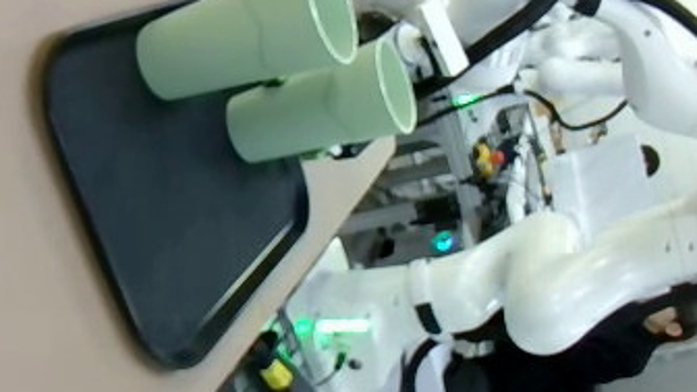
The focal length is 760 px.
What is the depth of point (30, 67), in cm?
48.2
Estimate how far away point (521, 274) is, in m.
0.953
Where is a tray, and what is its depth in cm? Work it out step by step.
Pixel: (171, 218)
Edge pixels: (116, 22), (240, 306)
Span in the image = sqrt((240 - 116)**2 + (306 - 22)**2) = 310 px
Physical span ~ 25.6 cm
Distance = focal length * physical span / span in the image = 760 * 25.6 / 310 = 62.8 cm
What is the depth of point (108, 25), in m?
0.544
